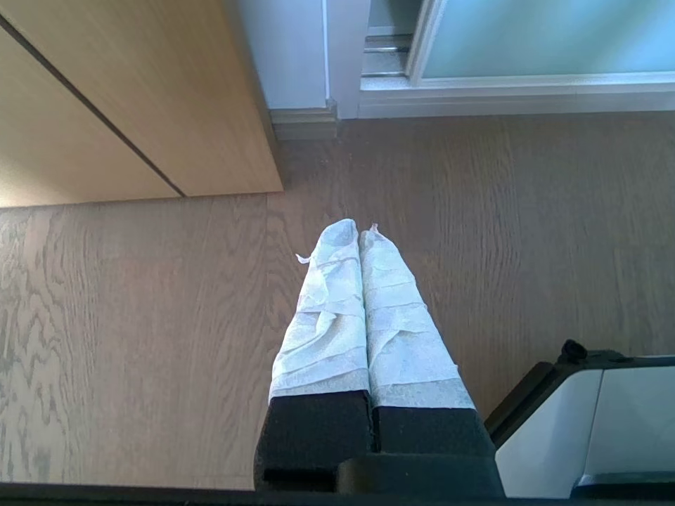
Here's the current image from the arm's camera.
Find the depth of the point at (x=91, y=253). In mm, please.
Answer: around 723mm
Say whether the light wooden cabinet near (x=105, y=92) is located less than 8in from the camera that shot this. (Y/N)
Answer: N
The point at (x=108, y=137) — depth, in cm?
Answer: around 50.5cm
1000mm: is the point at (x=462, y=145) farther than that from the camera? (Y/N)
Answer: N
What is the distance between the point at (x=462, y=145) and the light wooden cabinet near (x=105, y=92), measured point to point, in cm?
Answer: around 56.6cm
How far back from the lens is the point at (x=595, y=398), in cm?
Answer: around 45.5cm
